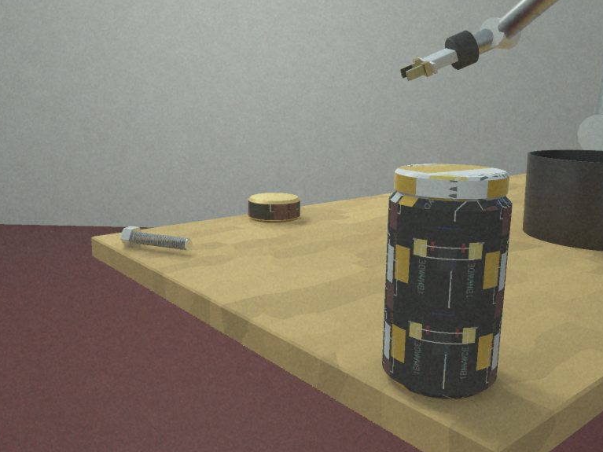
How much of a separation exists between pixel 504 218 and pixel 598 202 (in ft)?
1.506

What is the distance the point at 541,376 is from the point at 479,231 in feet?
0.449

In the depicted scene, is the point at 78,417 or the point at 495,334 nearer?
the point at 495,334

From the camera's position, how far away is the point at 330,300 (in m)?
0.558

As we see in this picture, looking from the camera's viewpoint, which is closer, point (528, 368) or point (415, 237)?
point (415, 237)

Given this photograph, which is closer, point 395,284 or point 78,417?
point 395,284

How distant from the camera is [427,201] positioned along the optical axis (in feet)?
1.155

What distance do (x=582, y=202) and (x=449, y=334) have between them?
482 millimetres

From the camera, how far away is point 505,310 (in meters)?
0.536

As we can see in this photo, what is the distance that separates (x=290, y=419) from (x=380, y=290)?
1271 millimetres

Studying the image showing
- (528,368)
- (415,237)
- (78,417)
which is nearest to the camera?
(415,237)

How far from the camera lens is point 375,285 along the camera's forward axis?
1.978ft

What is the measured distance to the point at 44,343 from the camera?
2.261 meters

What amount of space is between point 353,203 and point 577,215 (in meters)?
0.418

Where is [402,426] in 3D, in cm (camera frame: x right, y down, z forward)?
(6.7, 13.3, 37.8)

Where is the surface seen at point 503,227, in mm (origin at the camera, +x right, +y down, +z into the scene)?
(126, 1, 356)

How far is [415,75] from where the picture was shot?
125.9 centimetres

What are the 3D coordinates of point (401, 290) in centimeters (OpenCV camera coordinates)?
(6.5, 4.2, 37.2)

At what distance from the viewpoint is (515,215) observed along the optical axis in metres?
0.968

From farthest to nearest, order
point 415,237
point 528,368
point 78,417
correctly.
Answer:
point 78,417, point 528,368, point 415,237

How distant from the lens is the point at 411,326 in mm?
370

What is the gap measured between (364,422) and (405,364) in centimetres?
144.3

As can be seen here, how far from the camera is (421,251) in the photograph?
356 millimetres
